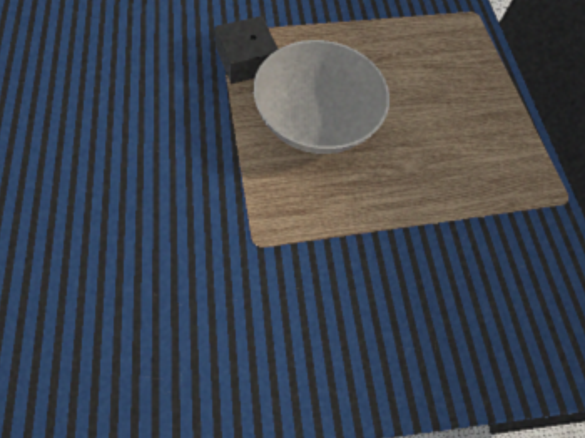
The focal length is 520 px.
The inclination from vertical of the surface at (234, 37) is 90°.
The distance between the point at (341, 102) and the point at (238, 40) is 0.150 metres.
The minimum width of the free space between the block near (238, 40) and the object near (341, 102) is 0.013 metres.
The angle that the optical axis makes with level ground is 65°.
